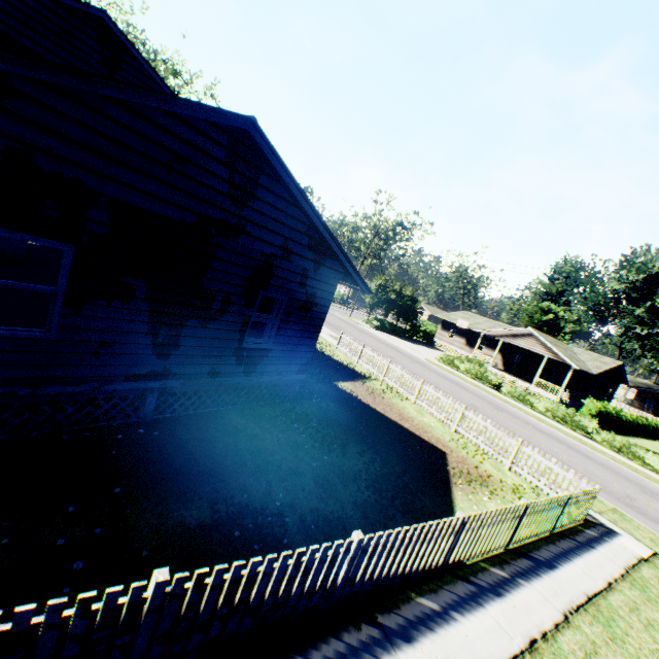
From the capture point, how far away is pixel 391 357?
27.1 m

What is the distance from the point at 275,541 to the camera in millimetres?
5520

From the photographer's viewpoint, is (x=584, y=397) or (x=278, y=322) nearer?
(x=278, y=322)

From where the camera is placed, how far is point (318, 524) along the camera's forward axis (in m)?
6.27

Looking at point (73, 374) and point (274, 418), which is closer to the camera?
point (73, 374)

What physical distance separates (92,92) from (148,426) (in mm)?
6104

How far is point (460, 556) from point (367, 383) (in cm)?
1067

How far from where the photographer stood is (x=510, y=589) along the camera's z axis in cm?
629

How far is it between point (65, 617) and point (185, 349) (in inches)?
207

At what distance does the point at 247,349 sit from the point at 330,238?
3765 mm

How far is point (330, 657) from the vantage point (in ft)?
13.3

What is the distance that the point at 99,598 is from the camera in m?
3.84

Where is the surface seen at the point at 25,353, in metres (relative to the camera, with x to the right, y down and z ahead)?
(-4.91, 0.39, 5.31)

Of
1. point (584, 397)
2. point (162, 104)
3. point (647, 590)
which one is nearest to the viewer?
point (162, 104)

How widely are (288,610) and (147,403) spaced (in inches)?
199

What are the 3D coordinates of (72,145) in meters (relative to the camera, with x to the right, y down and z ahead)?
(-3.76, -2.69, 4.82)

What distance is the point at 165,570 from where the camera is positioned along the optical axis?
3152 millimetres

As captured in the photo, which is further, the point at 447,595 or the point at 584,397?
the point at 584,397

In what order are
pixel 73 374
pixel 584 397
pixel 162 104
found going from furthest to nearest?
pixel 584 397
pixel 73 374
pixel 162 104

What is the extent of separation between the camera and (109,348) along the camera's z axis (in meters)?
6.25

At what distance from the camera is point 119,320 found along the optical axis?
6.21 metres

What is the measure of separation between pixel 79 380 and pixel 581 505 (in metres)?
13.3

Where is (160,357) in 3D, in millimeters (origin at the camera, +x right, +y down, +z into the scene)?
(-3653, 611, 7105)
